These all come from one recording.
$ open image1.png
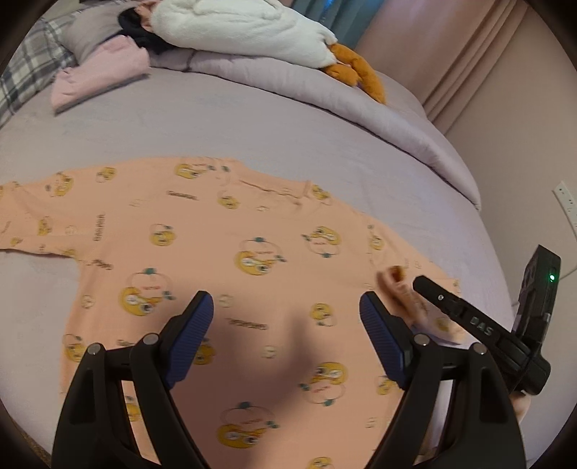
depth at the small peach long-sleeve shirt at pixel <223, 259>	7.6 in
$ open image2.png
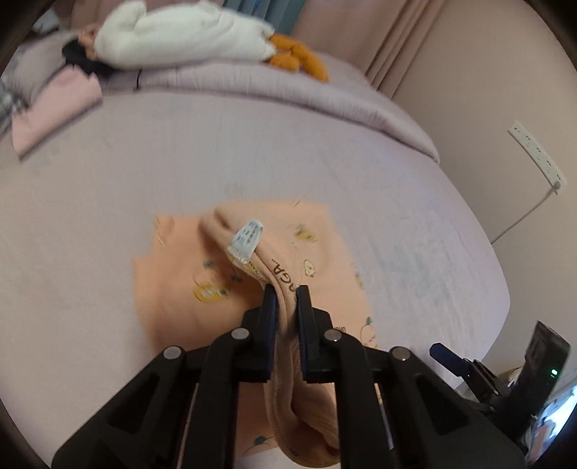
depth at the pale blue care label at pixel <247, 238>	5.2 in
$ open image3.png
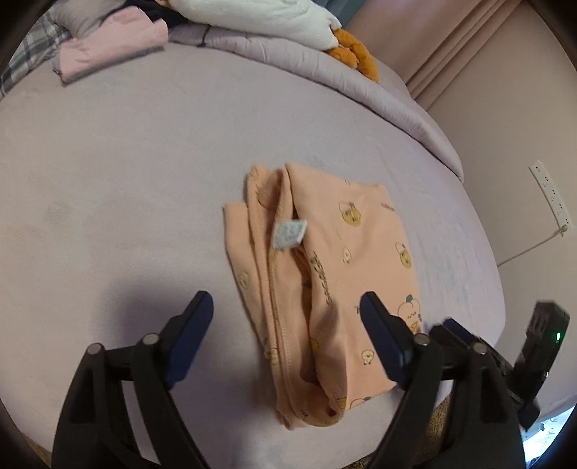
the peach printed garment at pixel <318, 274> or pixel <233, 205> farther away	Pixel <233, 205>
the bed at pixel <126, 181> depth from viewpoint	5.9 in
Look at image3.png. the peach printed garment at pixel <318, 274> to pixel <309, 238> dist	1.1 in
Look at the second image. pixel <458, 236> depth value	16.6 in
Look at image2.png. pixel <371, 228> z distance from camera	12.1 in
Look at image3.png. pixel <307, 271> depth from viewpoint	6.3 in
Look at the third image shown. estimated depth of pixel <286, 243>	6.1 in
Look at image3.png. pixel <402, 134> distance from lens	21.8 in
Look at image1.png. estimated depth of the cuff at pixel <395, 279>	9.5 in
